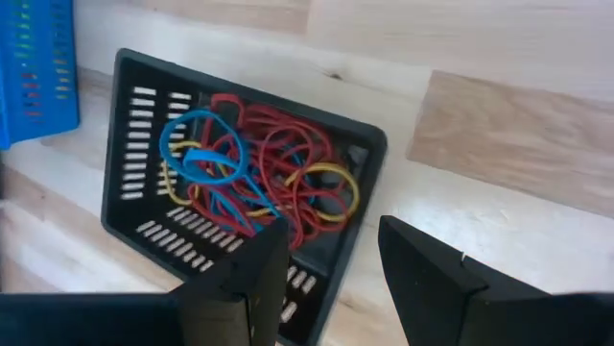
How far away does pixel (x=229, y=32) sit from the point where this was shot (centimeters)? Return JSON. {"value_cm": 20.1}
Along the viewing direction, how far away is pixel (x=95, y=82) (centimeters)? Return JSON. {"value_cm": 26.6}
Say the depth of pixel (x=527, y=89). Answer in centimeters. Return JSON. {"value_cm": 14.0}
